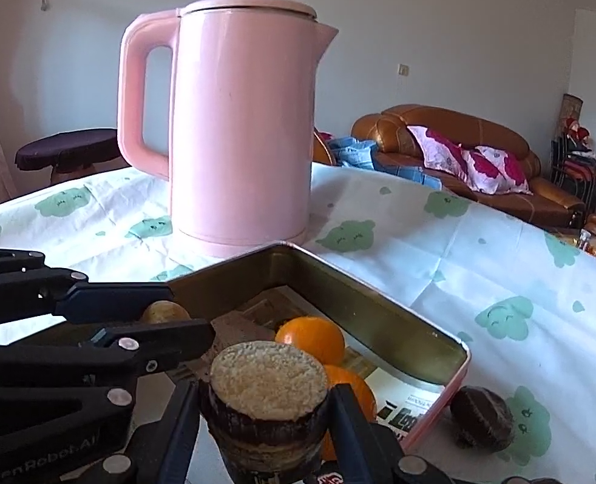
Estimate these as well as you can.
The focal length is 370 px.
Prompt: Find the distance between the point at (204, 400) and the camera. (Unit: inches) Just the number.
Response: 4.1

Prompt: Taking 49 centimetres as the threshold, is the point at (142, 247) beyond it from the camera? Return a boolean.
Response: False

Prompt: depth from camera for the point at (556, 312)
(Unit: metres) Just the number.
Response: 0.282

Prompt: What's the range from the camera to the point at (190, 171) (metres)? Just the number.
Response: 0.316

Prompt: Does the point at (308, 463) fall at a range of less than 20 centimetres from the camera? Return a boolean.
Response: True

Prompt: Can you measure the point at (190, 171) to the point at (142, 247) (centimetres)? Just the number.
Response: 8.5

